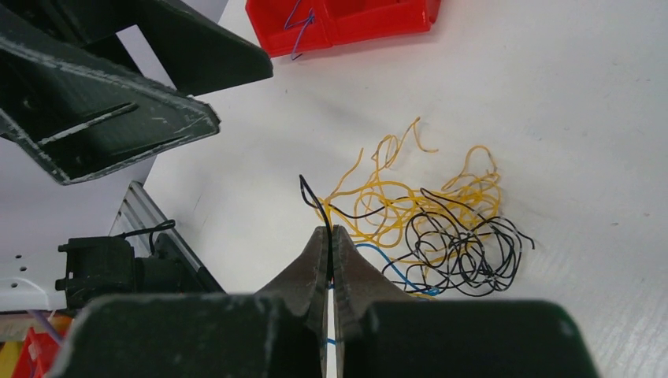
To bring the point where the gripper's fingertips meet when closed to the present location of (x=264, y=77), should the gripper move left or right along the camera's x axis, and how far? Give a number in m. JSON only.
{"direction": "left", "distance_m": 0.043}

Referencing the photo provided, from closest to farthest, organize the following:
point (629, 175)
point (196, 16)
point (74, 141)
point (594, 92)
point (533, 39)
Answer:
point (74, 141), point (196, 16), point (629, 175), point (594, 92), point (533, 39)

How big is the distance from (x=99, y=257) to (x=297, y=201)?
0.259 m

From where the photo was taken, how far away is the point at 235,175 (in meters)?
0.490

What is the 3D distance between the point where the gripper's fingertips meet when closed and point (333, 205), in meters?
0.218

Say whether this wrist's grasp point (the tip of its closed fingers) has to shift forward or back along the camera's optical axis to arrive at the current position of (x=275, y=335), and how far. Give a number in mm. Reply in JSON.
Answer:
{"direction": "back", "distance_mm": 117}

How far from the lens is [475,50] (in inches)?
12.32

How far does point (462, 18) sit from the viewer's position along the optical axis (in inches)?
12.94

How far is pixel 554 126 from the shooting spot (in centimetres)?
25.8

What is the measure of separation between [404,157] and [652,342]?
0.215 meters

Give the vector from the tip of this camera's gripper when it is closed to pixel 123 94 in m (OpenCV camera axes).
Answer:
(-0.091, -0.060, -0.003)

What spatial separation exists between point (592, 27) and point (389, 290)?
0.985 ft

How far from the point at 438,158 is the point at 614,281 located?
0.153m

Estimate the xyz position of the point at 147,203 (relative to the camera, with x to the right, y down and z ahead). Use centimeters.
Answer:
(-35.4, 2.2, 64.0)

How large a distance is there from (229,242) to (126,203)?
37.8 centimetres

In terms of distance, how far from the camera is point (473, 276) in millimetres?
266

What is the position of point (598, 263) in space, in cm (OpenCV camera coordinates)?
(17.4, 4.7, 22.3)

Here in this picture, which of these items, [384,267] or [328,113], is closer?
[384,267]

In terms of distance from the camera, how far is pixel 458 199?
288mm

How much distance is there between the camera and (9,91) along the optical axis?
0.144 m

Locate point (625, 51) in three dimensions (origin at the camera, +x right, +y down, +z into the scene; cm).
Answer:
(21.0, -10.1, 24.3)

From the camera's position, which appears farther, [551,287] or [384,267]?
[384,267]

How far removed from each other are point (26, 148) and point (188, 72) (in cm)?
10.0

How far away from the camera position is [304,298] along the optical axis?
7.3cm

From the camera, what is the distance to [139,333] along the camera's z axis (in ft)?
0.101

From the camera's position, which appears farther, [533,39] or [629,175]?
[533,39]

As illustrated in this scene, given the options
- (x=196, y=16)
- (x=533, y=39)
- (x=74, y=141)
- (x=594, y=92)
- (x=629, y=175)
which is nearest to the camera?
(x=74, y=141)
